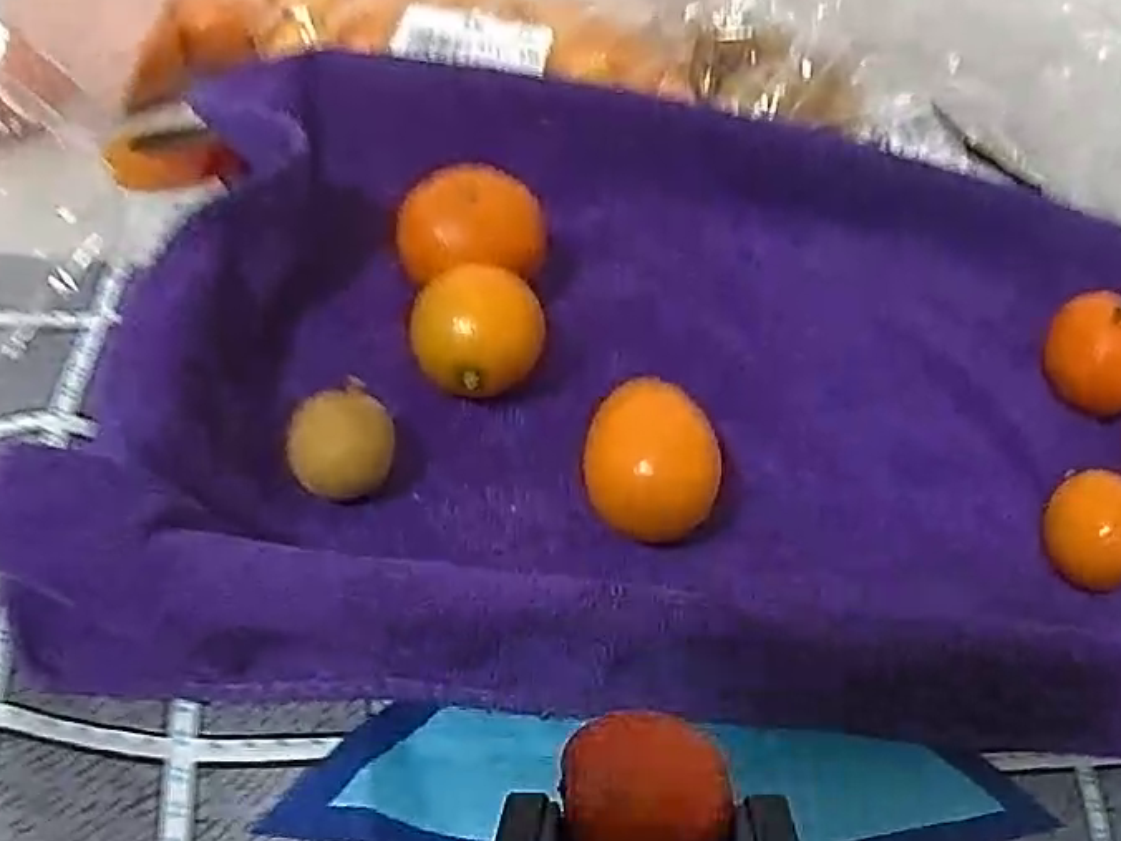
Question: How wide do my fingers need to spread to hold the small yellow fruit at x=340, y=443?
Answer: 2.5 centimeters

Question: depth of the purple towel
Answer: 32.5 centimeters

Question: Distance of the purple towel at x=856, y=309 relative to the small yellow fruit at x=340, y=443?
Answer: 18.5 centimeters

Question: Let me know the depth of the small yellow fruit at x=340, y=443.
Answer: 21.5 centimeters

